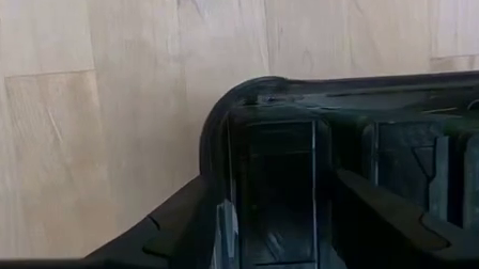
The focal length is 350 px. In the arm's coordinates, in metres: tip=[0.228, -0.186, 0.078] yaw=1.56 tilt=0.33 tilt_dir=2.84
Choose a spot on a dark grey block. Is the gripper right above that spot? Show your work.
Dark grey block: pixel (274, 193)
Where the gripper would land: (269, 183)
Offset right in the picture ~ 0.000 m
Offset up in the picture ~ -0.002 m
Picture right, in the arm's axes = (cos(yaw), sin(yaw)) = (cos(1.56), sin(1.56)) = (0.011, 1.000)
Picture up, in the arm's axes = (-sin(yaw), cos(yaw)) = (-1.000, 0.011)
Move = offset right * picture right + offset up * picture up = 0.000 * (0.011, 1.000) + (-0.002) * (-1.000, 0.011) = (0.002, 0.000) m
Goal = tip + move = (0.228, -0.186) + (0.002, 0.000) = (0.230, -0.186) m
Length of the move = sqrt(0.002**2 + 0.000**2) = 0.002 m
Lined up (within 0.02 m)? 0.002 < 0.02, so yes
